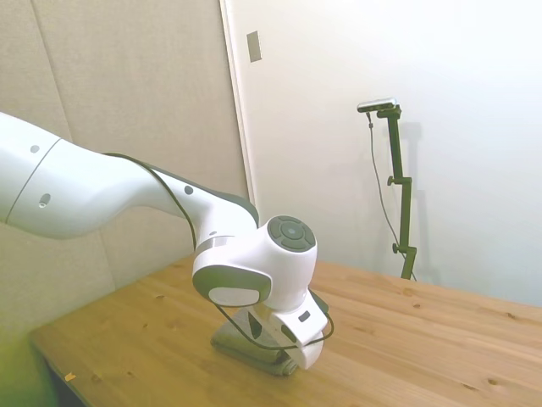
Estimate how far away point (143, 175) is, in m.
0.44
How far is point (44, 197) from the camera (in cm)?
33.3
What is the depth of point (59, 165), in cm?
34.2
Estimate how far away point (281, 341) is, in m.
0.58
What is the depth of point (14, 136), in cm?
33.0
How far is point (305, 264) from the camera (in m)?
0.45
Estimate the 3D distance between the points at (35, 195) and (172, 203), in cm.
18.8
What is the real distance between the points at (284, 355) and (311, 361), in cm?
8.4
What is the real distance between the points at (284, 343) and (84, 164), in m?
0.42
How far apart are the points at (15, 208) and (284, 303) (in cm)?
35.8
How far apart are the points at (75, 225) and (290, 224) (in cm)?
25.8
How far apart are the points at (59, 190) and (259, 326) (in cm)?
46.9
